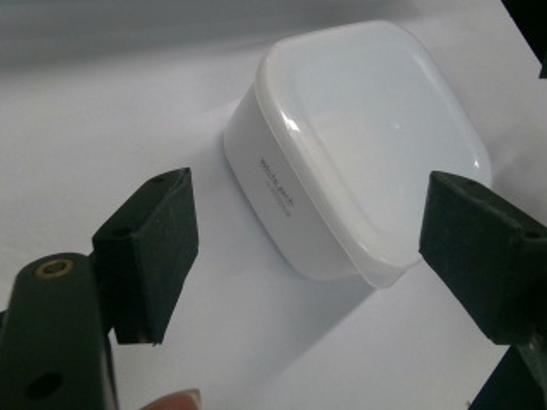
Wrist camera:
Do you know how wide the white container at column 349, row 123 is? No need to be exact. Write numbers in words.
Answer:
one hundred twenty-nine millimetres
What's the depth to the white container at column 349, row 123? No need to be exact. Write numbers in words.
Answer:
one hundred sixty-two millimetres
